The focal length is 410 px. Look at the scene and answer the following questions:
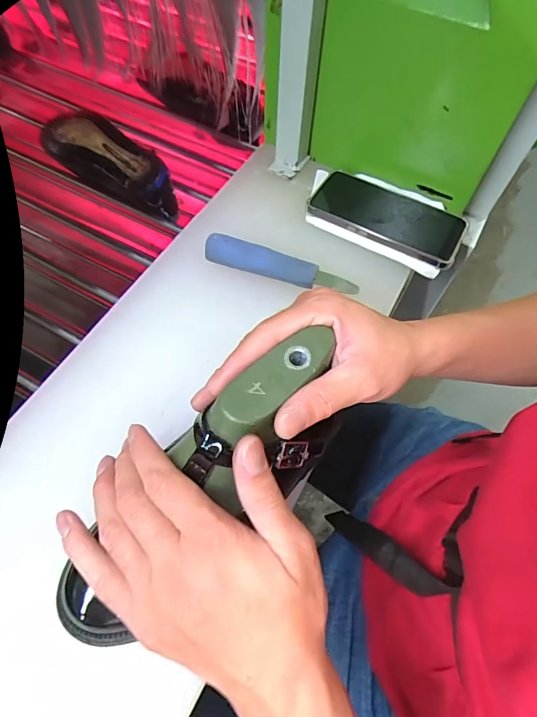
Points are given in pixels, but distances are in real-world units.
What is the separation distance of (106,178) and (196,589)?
1.685ft

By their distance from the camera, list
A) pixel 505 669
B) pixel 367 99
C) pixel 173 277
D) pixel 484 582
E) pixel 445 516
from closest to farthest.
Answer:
pixel 505 669, pixel 484 582, pixel 445 516, pixel 173 277, pixel 367 99

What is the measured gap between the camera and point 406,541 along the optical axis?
0.354 m

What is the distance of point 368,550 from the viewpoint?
1.228ft

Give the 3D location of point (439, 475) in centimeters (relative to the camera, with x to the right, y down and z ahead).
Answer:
(15.7, 10.7, 37.8)

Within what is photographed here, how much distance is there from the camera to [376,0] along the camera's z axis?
0.347 meters

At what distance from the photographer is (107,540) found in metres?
0.241

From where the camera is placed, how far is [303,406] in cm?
24.0

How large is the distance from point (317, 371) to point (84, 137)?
19.46 inches

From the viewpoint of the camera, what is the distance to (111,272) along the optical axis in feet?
2.451

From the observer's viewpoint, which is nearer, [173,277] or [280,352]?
[280,352]

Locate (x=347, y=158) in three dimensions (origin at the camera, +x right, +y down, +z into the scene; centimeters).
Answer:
(10.5, -26.6, 54.7)

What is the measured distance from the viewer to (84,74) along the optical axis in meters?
0.673

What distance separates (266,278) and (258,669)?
1.034ft

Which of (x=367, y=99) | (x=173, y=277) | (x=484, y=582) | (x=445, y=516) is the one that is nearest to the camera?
(x=484, y=582)

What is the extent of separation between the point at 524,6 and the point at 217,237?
1.022 feet

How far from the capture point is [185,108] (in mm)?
629

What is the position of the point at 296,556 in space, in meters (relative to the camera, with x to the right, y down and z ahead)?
(0.015, 0.108, 0.225)

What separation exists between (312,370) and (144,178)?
1.275ft

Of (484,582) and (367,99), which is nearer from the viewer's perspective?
(484,582)

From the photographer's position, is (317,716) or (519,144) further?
(519,144)

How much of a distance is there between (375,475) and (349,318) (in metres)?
0.326

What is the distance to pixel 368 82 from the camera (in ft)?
1.432
